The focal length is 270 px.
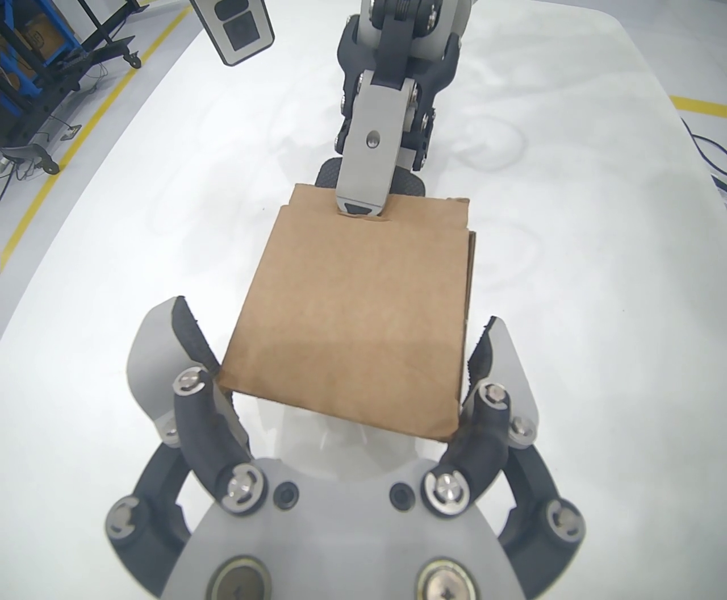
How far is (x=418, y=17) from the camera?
0.300 feet

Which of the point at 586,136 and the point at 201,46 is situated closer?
the point at 586,136

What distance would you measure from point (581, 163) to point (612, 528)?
0.260 meters

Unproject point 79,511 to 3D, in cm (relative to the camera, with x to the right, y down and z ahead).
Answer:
(-16.5, 12.7, 14.8)

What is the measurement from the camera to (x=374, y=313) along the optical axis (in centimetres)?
9.6

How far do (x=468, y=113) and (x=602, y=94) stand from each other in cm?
14.8

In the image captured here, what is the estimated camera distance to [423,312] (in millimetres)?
96

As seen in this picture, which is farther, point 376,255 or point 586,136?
point 586,136

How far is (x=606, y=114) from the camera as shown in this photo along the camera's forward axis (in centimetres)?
23.6

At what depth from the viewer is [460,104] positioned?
254 millimetres

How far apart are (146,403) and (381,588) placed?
0.074 m

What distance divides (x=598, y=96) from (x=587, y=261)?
0.208 meters

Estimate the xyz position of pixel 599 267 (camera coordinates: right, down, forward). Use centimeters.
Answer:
(17.5, -2.6, 18.0)

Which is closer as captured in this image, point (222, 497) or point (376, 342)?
point (222, 497)

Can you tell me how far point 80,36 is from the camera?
187.5 centimetres

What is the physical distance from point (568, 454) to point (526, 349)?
2.34 inches

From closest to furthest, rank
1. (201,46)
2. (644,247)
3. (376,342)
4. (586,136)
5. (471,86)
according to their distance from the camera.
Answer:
(376,342), (644,247), (586,136), (471,86), (201,46)

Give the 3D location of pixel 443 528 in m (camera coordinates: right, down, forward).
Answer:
(0.019, 0.044, 0.052)

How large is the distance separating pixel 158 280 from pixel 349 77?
0.638ft

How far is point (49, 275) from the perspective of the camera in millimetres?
225

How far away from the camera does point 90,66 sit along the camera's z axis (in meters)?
1.575

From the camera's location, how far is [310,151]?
0.811 ft

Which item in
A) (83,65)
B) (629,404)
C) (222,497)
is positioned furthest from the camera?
(83,65)
